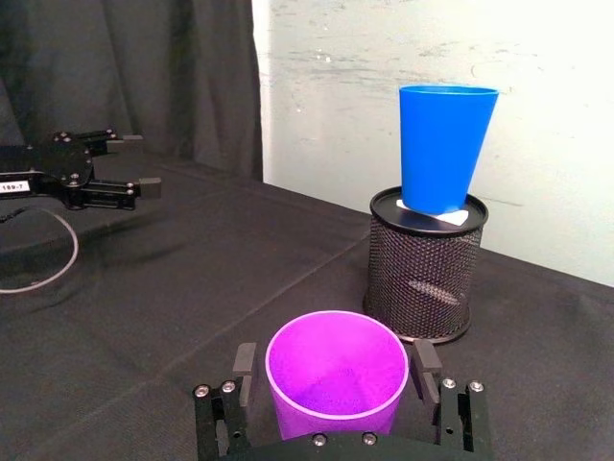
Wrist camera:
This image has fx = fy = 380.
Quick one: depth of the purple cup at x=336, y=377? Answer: ~17.4 centimetres
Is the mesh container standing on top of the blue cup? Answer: No, the blue cup is standing on top of the mesh container.
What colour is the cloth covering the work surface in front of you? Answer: The cloth is black or very dark grey.
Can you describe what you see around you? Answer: A purple cup sits between your gripper's fingers, and behind it a blue cup rests on an upturned-looking black mesh container. Another black robot gripper reaches in from the left over a dark cloth surface. A dark curtain and a scuffed pale wall form the background.
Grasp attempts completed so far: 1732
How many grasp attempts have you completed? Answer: 1732 grasp attempts
